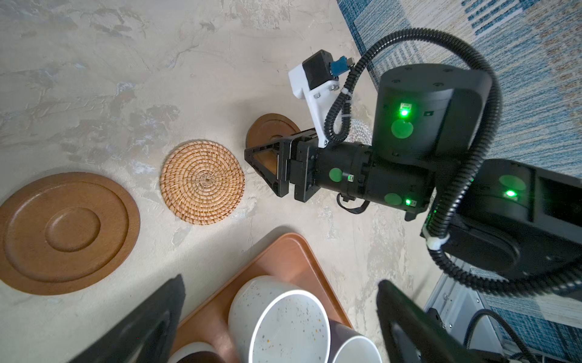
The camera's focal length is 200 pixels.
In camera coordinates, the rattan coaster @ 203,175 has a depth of 27.5 cm.
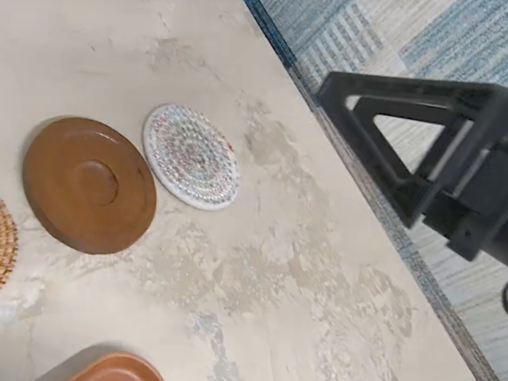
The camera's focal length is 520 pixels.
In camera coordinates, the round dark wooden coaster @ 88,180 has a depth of 41.2 cm.
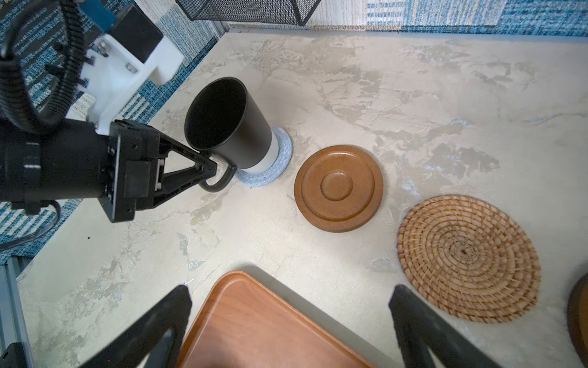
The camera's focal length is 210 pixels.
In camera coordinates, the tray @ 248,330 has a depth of 22.7 cm.
